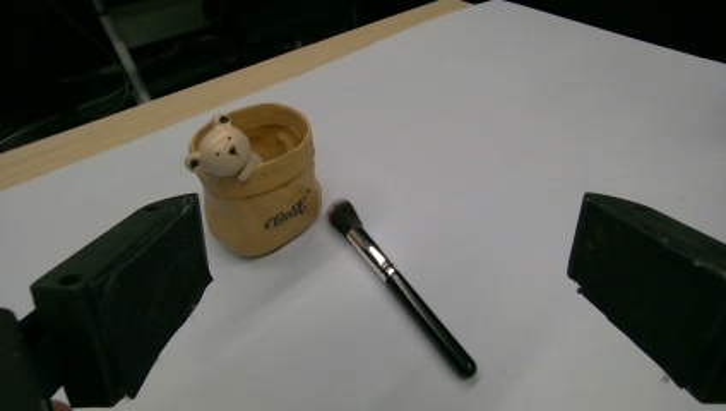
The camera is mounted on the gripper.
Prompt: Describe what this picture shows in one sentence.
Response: A makeup brush lies next to a tan pot decorated with a small bear on a white tabletop, with two dark gripper jaws at the sides of the view.

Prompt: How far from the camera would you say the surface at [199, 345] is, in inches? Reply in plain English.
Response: The depth is 8.5 inches.

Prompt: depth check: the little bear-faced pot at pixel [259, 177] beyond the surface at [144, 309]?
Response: yes

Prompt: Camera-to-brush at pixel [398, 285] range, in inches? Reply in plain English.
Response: That's 9.2 inches.

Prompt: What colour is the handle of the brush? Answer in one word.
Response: Black

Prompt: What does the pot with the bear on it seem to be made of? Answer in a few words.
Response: Ceramic or resin

